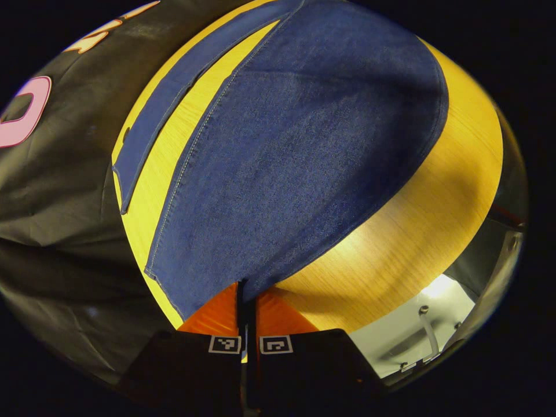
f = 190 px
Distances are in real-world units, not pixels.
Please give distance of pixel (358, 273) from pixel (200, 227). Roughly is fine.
Approx. 144 millimetres
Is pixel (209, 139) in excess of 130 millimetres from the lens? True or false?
True
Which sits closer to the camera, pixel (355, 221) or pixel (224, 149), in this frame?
Pixel (355, 221)
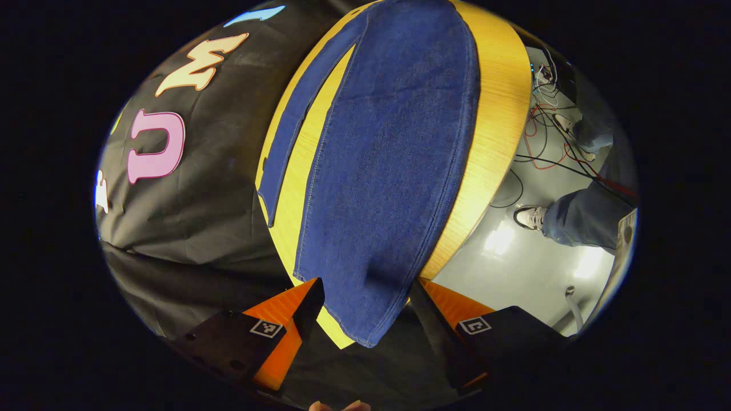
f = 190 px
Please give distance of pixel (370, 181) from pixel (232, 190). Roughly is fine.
Approx. 738 millimetres
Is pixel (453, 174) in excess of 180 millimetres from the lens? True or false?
False
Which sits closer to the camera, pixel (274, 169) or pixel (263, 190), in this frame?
Pixel (274, 169)
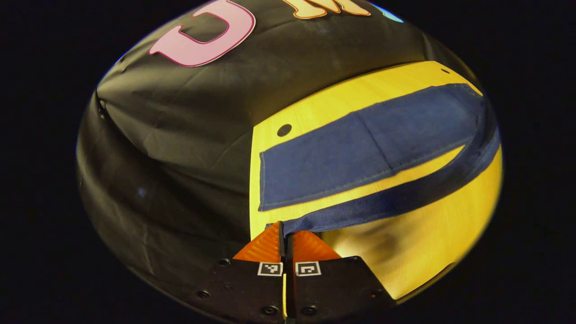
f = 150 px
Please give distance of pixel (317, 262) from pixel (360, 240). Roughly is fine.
Approx. 261 millimetres
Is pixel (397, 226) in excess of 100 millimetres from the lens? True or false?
True
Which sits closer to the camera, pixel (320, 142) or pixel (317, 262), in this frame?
Pixel (317, 262)
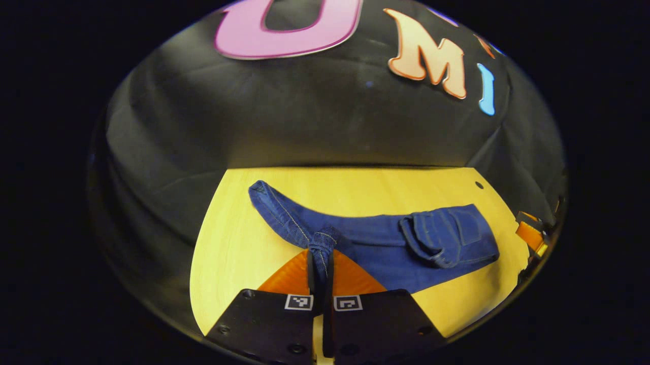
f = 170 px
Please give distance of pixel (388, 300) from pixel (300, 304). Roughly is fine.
Approx. 44 millimetres
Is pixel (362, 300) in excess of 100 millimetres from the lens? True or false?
False
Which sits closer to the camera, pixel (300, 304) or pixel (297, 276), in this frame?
Pixel (300, 304)
